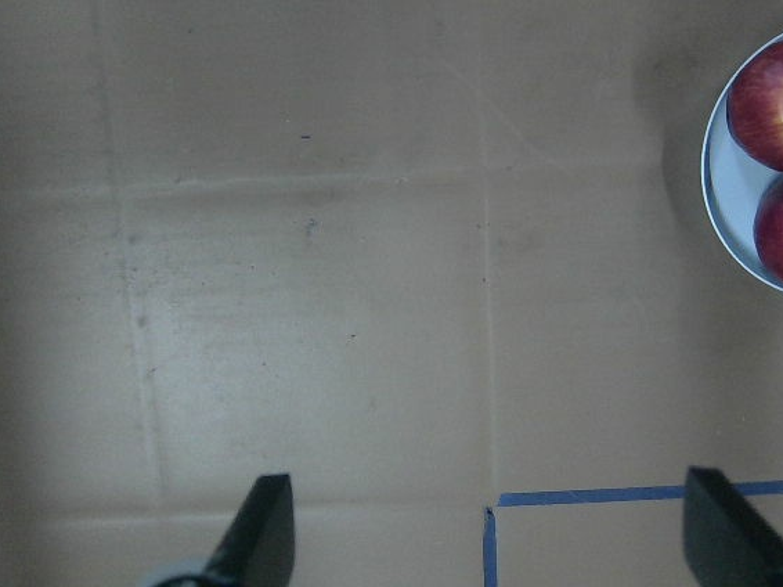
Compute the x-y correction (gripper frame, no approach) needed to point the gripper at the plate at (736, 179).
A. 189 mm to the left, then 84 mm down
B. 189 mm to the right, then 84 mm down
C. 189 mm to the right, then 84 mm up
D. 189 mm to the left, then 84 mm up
C.
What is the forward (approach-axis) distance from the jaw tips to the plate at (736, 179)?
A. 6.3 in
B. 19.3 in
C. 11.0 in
C.
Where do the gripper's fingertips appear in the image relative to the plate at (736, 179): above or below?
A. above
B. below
B.
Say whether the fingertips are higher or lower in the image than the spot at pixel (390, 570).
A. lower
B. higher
B.
